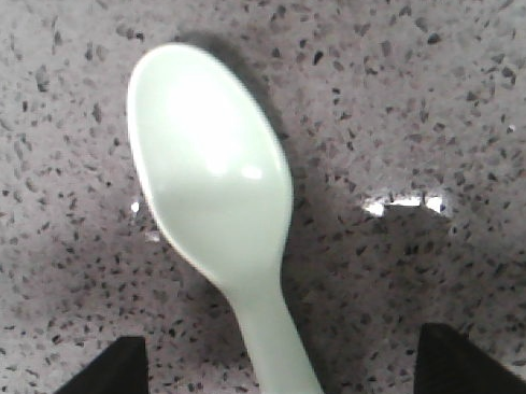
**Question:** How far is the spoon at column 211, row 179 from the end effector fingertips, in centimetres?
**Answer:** 4.6 cm

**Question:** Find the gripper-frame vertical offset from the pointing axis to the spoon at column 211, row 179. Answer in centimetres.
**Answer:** up by 3.7 cm

